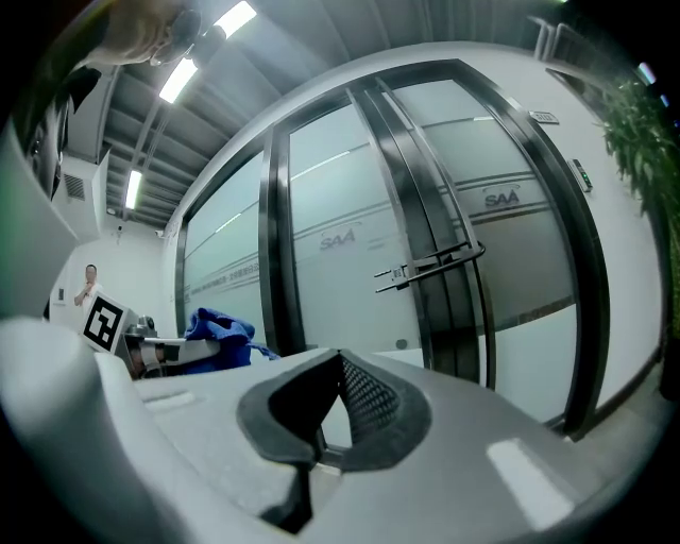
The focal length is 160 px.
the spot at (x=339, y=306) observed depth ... 73 cm
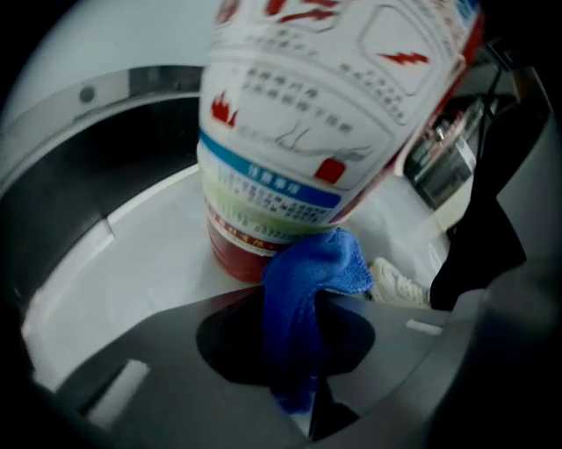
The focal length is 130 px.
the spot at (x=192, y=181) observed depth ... 28 cm
